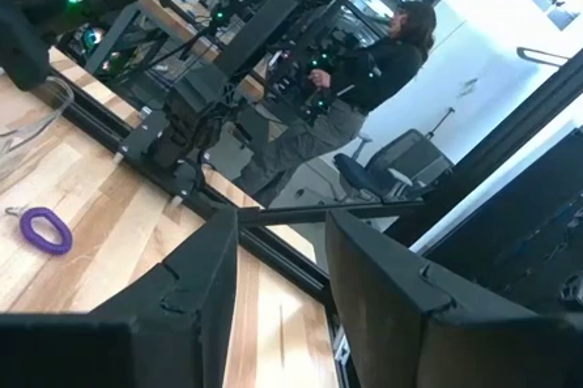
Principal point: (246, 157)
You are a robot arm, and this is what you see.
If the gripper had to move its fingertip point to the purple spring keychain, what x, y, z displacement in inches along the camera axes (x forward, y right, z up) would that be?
[12.8, -8.8, -1.5]
